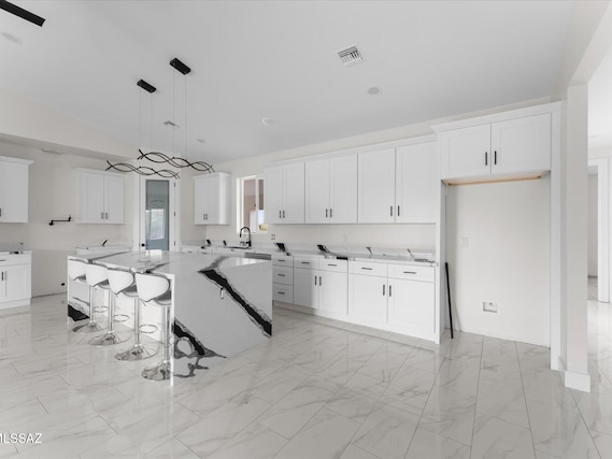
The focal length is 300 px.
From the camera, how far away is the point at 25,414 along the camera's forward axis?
203cm

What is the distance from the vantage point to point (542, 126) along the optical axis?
9.81ft

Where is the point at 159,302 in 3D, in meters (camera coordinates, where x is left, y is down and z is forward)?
(1.32, 0.66, 2.66)

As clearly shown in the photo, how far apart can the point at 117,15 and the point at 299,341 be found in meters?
3.99

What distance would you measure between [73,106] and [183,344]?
466cm

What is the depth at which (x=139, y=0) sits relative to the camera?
2764 mm

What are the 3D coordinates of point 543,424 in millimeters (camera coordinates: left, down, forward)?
(-1594, 1311, 2094)

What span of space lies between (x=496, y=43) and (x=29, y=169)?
279 inches

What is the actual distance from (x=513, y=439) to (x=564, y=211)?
194cm

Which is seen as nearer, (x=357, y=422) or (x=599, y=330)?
(x=357, y=422)

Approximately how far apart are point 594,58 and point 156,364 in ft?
14.3

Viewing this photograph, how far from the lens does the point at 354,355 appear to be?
3163 millimetres

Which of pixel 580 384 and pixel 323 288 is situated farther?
pixel 323 288

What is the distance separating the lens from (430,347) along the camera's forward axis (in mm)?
3392

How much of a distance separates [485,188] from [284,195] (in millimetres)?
2979

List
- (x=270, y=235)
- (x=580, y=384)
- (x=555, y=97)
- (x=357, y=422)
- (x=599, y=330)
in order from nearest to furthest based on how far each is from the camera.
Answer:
(x=357, y=422), (x=580, y=384), (x=555, y=97), (x=599, y=330), (x=270, y=235)

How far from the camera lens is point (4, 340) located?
10.9 ft

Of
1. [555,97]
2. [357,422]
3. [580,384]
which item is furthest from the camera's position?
[555,97]

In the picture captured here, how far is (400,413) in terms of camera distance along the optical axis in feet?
7.12

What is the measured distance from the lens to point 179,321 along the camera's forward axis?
8.42 ft

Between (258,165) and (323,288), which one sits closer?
(323,288)

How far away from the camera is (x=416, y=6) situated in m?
2.48

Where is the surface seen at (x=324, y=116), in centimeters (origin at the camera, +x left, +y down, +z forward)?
(-25, -161, 429)
